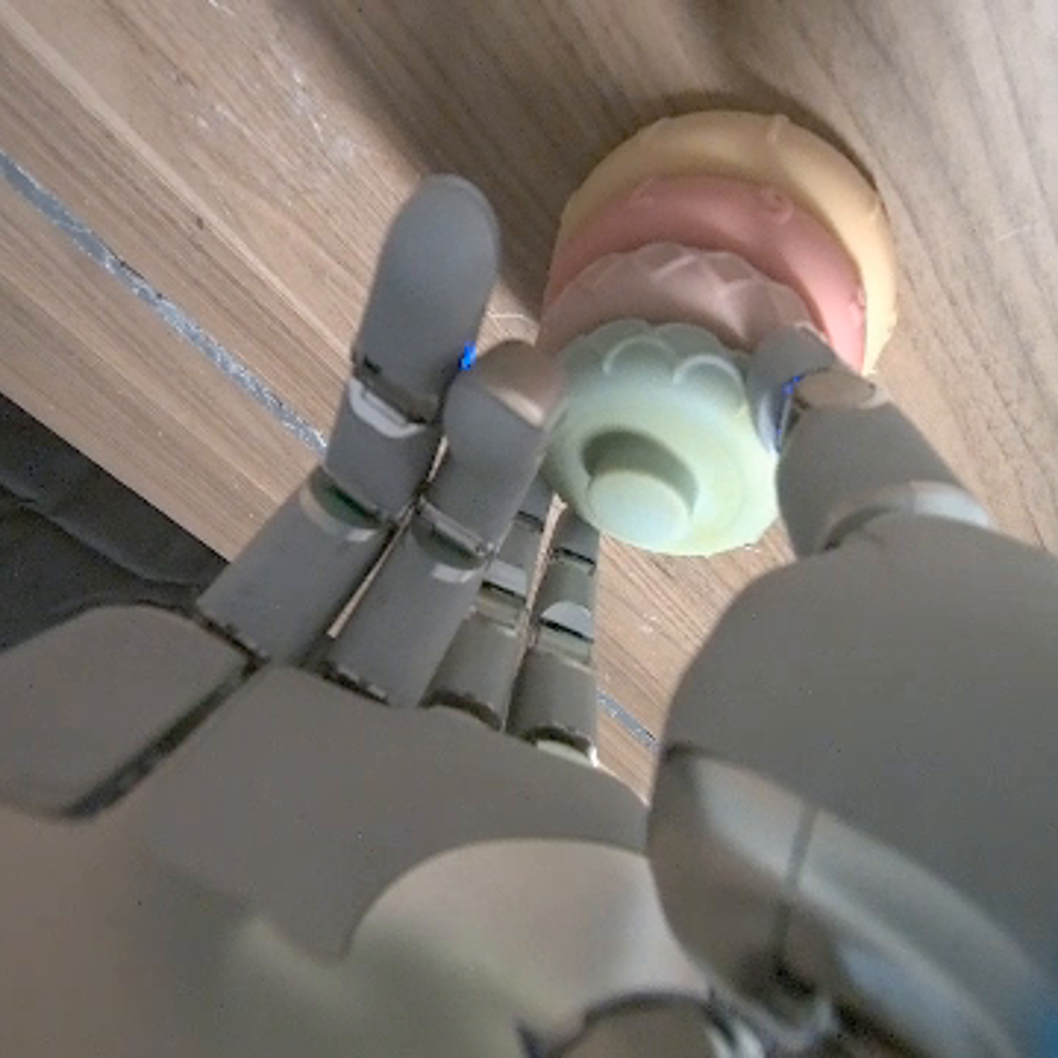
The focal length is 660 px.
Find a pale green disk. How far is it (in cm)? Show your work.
Location: (665, 436)
Opposite edges: (650, 550), (681, 328)
Apparent span = √((681 − 650)² + (550 − 328)²) = 224 px
Actual span ≈ 4.5 cm
Distance from the camera = focal length × actual span / apparent span = 660 × 4.5 / 224 = 13.3 cm
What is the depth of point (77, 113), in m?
0.23
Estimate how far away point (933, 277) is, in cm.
16.4
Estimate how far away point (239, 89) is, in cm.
20.2
